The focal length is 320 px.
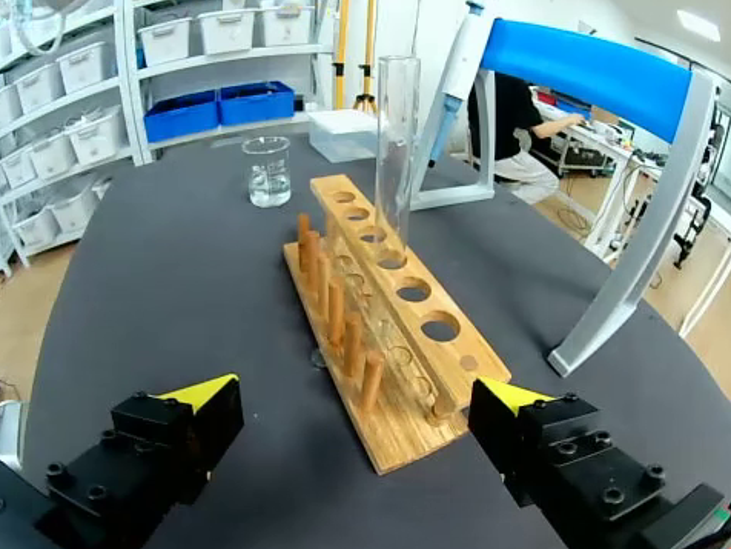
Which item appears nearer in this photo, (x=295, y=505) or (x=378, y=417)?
(x=295, y=505)

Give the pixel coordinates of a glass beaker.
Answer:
(266, 169)

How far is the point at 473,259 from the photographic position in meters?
0.35

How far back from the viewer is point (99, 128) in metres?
1.11

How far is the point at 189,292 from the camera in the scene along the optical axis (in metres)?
0.29

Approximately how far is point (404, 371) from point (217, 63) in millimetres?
2316

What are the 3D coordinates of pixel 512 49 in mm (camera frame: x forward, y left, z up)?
(249, -153, 229)

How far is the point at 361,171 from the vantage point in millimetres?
521

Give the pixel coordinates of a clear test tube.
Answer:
(395, 140)

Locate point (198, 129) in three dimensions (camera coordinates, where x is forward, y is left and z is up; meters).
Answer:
(1.432, 0.881, 0.762)

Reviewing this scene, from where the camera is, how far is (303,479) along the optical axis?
0.17 metres

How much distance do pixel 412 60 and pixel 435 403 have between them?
0.613 feet

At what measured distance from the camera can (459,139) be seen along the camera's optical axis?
106.34 inches

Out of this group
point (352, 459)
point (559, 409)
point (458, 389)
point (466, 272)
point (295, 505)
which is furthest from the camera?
point (466, 272)

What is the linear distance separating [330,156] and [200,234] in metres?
0.28

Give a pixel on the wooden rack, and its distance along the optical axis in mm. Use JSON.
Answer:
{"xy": [392, 314], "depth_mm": 184}

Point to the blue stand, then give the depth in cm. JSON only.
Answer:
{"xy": [599, 77], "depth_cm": 17.8}

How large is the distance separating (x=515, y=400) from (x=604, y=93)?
25.7 centimetres

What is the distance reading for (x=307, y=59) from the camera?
1.92 m

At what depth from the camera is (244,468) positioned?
176 millimetres

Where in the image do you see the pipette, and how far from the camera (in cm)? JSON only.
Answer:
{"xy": [461, 60], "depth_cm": 27.9}

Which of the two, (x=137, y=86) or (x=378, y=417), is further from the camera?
(x=137, y=86)
